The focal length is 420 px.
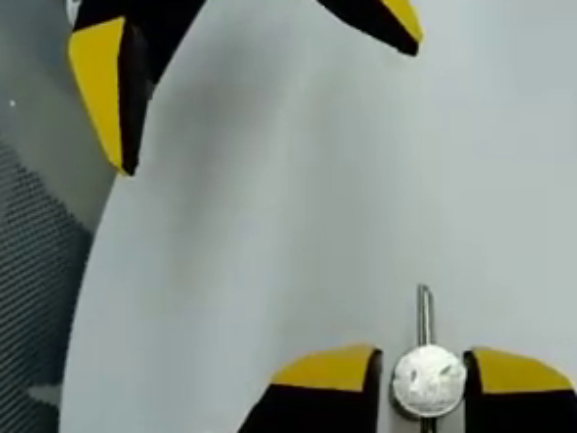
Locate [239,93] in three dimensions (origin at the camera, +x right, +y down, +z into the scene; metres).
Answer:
(-0.033, -0.075, 0.253)

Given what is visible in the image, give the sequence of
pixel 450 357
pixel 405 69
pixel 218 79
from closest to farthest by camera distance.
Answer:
pixel 450 357 < pixel 405 69 < pixel 218 79

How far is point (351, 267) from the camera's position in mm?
182

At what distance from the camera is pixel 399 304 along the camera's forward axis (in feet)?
0.553

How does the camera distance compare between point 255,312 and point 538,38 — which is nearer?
point 255,312

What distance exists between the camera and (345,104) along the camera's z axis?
0.227m

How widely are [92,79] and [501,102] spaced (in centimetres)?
20.2

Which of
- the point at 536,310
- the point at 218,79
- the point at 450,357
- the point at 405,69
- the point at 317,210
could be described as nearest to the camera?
the point at 450,357

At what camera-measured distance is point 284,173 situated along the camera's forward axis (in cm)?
21.5

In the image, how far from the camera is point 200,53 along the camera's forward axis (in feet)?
0.934

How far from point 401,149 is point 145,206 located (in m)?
0.146

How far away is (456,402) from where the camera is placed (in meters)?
0.091

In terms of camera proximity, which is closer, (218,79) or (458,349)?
(458,349)

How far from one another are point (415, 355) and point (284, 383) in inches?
1.37

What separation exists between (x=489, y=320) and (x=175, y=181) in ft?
0.583

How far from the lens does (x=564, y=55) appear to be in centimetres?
20.7

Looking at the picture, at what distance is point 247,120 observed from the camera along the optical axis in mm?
239

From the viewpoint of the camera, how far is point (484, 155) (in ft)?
0.623

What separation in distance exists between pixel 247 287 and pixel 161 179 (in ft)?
0.288

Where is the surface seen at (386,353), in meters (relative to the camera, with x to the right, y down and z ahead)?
(0.037, 0.057, 0.161)

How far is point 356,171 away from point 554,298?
0.371 ft

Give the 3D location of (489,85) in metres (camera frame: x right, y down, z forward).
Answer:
(0.115, -0.076, 0.210)

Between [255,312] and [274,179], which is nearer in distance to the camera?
[255,312]
